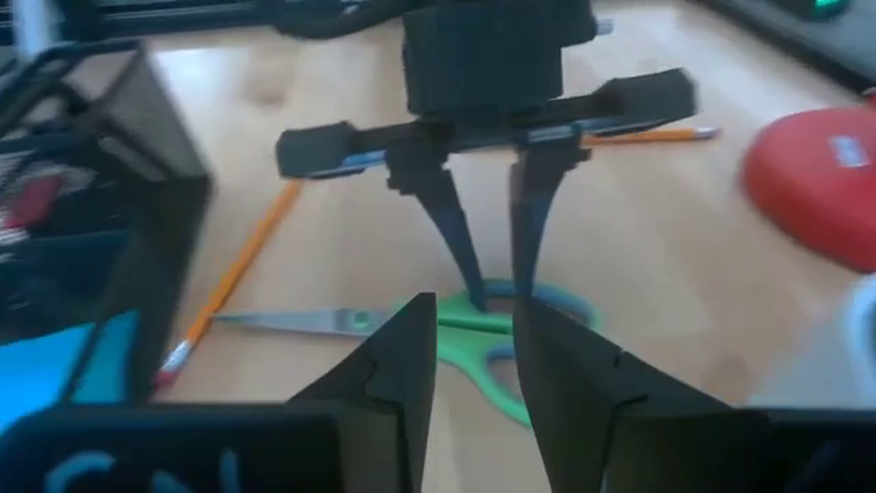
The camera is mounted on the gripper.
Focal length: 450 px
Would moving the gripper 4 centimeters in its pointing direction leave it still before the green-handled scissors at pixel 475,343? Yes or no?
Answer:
Yes
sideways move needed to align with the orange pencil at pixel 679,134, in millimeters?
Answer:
right: 174
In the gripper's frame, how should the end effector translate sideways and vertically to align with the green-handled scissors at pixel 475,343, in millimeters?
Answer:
right: 9 / down: 63
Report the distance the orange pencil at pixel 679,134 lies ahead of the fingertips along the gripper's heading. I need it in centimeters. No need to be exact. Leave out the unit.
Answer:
25
